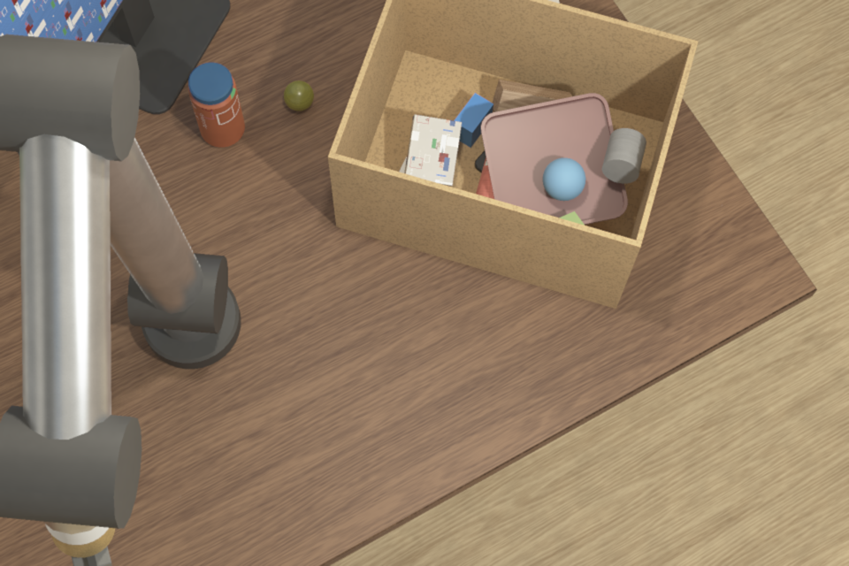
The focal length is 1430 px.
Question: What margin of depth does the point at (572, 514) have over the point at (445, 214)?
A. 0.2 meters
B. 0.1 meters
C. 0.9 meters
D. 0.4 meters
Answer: C.

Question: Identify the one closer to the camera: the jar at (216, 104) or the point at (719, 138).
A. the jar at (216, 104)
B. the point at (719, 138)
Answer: A.

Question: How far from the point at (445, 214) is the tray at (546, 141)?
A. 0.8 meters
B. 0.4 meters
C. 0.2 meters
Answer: C.

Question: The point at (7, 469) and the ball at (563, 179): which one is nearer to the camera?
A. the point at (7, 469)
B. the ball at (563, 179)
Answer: A.

